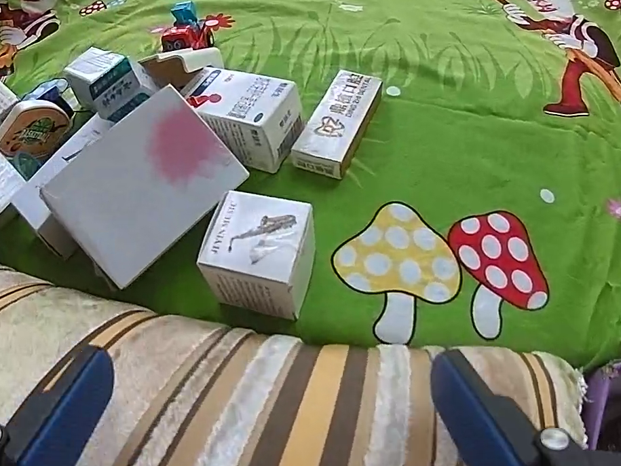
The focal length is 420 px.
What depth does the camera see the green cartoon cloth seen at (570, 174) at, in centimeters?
The green cartoon cloth seen at (570, 174) has a depth from the camera of 20.9 centimeters.

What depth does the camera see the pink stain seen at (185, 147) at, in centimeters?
The pink stain seen at (185, 147) has a depth from the camera of 20.2 centimeters.

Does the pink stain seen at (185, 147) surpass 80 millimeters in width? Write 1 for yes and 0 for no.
0

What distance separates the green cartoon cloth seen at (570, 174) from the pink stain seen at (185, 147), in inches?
A string stretched from the green cartoon cloth seen at (570, 174) to the pink stain seen at (185, 147) would measure 8.9 inches.

